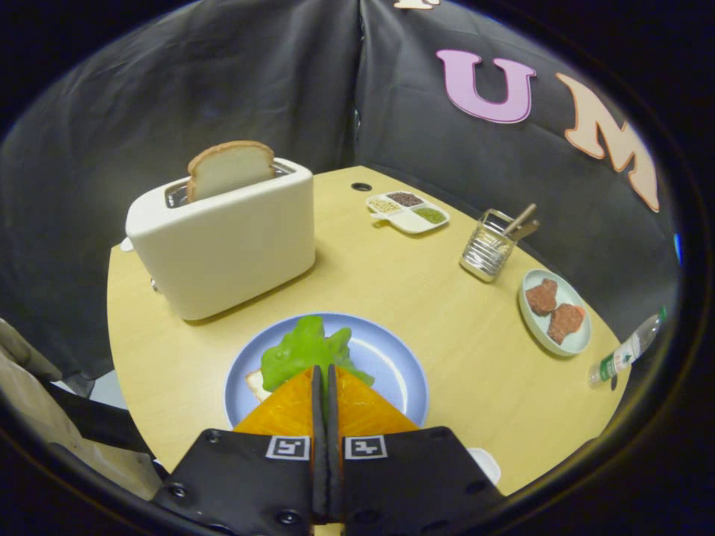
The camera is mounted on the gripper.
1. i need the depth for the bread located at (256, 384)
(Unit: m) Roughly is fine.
Roughly 0.19 meters.
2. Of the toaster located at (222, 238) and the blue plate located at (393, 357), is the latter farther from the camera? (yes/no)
Yes.
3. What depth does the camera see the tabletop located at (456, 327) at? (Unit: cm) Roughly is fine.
Roughly 32 centimeters.
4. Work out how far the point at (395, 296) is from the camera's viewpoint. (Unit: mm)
Roughly 348 millimeters.
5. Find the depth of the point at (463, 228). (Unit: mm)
Roughly 516 millimeters.
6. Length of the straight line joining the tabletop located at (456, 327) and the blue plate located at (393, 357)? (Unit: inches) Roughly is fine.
Roughly 5 inches.
